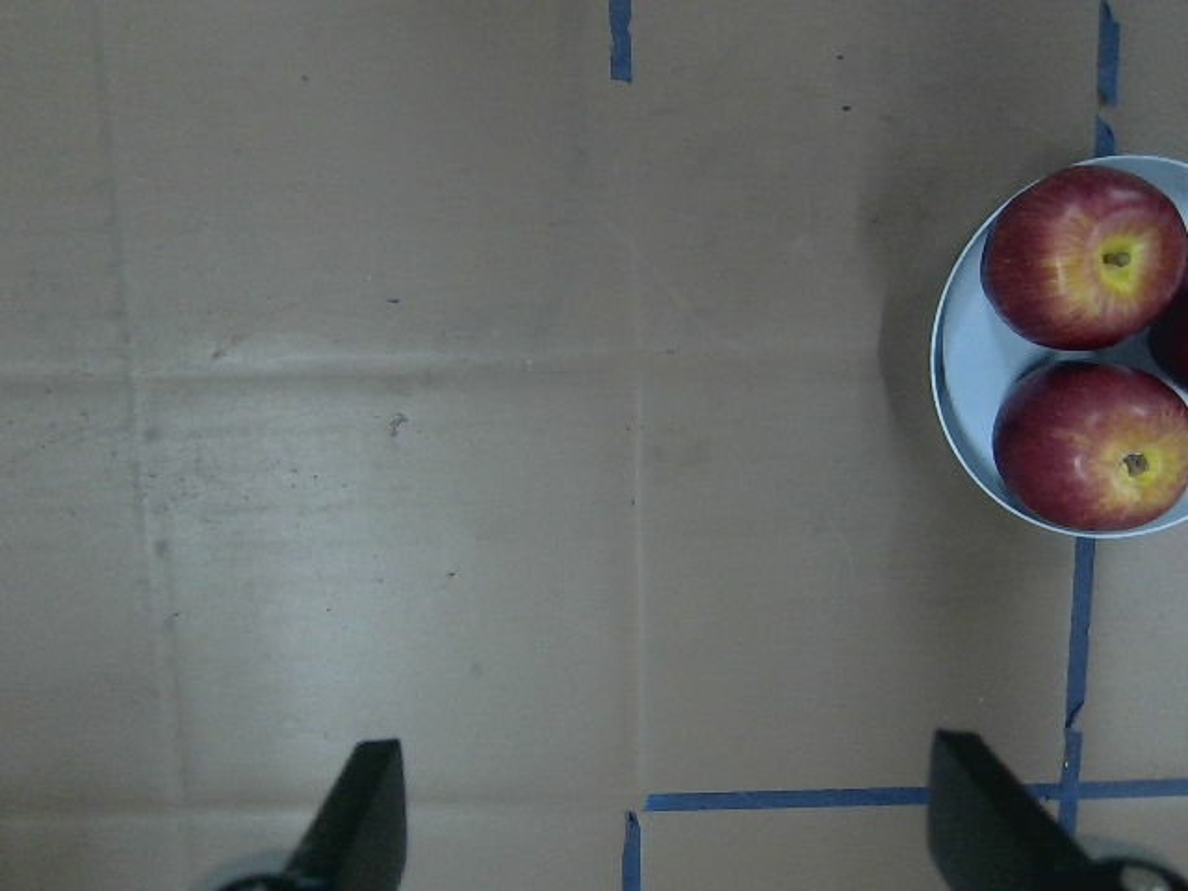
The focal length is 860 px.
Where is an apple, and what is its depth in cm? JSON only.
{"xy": [1086, 249], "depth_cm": 35.9}
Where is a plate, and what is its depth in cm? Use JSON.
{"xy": [979, 357], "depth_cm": 42.8}
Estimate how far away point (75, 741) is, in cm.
46.2
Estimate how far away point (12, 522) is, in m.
0.445
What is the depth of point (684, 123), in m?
0.420
